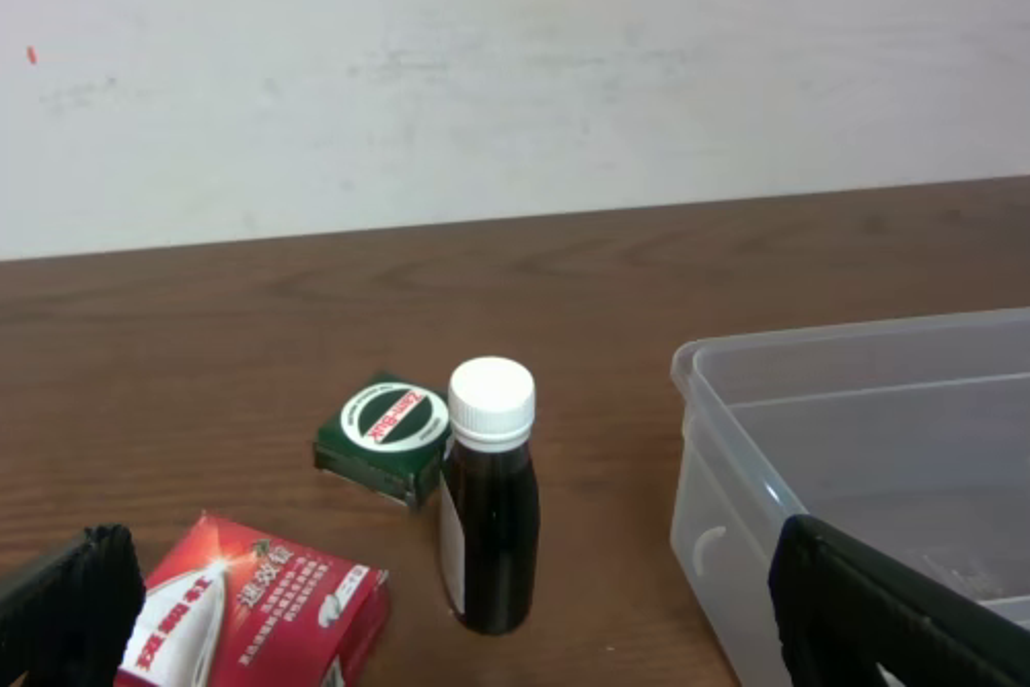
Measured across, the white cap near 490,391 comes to 28 mm.
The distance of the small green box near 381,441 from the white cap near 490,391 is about 124 mm.
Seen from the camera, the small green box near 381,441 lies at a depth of 335 mm.
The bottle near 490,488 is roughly 36 mm across.
